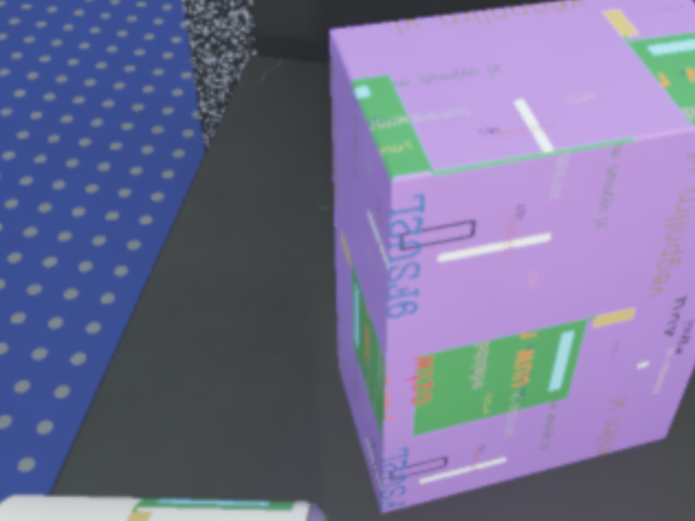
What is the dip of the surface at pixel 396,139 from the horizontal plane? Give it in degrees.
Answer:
0
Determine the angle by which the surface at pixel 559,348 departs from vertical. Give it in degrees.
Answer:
0
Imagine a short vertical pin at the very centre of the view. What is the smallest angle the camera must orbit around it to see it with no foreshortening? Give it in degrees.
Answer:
47
